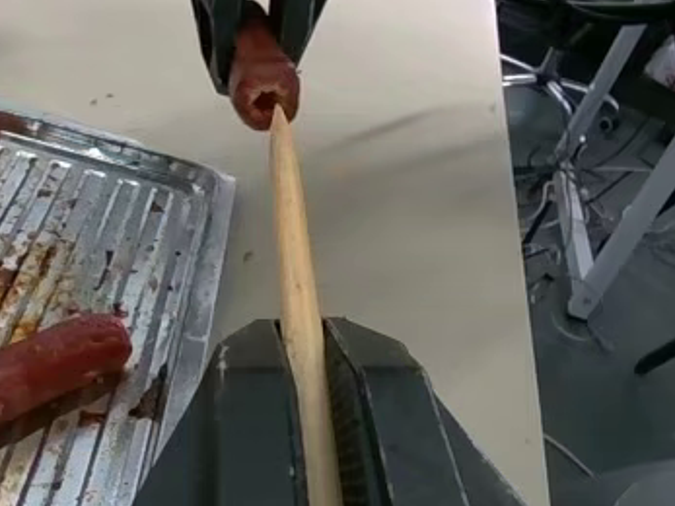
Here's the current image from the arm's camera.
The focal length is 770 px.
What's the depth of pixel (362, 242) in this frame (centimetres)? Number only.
29.2
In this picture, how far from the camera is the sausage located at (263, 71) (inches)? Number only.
7.1
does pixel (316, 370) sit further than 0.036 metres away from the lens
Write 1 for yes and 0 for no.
1
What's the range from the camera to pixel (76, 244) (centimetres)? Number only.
24.2
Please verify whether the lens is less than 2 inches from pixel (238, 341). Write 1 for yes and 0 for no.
0
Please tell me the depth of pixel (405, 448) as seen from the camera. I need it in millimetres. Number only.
69
